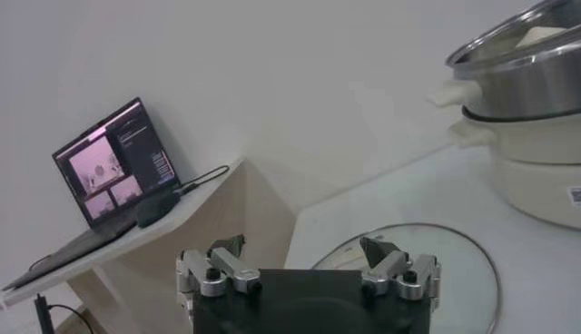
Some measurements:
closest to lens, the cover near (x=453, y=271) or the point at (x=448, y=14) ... the cover near (x=453, y=271)
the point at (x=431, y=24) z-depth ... 0.612 metres
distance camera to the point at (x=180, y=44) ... 0.721 metres
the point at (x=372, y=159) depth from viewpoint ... 0.725 metres
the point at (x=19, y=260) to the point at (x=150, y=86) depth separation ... 0.271 metres
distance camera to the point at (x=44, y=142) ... 0.875 metres
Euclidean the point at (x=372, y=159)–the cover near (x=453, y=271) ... 0.380 metres
